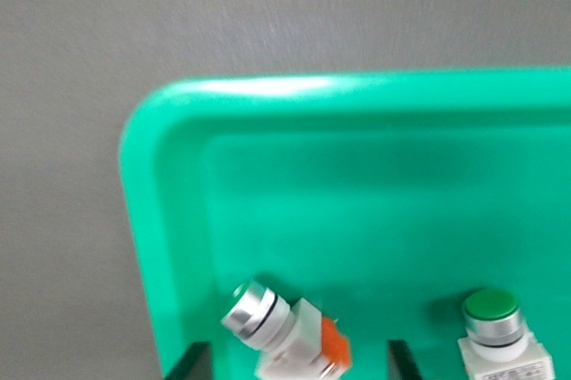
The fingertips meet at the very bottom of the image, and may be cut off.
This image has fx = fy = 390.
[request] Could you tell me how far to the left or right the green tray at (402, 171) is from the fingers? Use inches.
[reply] right by 1.9
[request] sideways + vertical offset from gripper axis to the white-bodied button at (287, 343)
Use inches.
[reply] left by 0.3 / up by 0.2
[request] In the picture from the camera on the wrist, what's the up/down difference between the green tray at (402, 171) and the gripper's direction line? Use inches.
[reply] up by 3.4
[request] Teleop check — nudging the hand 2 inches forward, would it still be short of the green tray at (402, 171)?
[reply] no
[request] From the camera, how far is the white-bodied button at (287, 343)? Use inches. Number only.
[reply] 7.1
